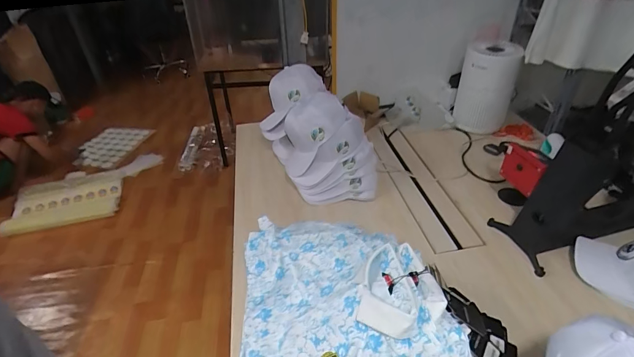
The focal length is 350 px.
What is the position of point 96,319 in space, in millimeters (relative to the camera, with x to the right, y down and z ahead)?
(-989, 635, 1598)

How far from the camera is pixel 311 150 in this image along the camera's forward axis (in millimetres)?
958

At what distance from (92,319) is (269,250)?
1.302 metres

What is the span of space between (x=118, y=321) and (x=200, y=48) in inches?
55.54

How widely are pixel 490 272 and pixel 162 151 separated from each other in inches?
94.13

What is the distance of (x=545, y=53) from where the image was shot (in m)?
1.116

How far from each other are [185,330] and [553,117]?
171.1 centimetres

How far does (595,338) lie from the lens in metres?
0.447

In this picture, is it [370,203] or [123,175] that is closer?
[370,203]

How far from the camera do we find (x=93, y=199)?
7.202 ft

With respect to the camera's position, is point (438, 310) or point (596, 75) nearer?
point (438, 310)

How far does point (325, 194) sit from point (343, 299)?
1.460ft

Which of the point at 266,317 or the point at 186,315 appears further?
the point at 186,315

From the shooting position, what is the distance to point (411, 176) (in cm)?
117.5

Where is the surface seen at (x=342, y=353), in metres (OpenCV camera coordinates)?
(0.044, 0.301, 0.607)

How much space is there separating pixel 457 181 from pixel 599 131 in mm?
436

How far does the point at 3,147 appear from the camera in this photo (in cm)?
210.7

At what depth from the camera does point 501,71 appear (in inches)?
49.63

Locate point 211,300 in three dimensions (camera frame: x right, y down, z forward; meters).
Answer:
(-0.476, 0.551, 1.606)

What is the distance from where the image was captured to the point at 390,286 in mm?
624

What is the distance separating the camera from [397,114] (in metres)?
1.416

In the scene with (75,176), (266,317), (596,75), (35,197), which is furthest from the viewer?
(75,176)

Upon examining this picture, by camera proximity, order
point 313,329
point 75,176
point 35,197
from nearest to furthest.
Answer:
point 313,329
point 35,197
point 75,176
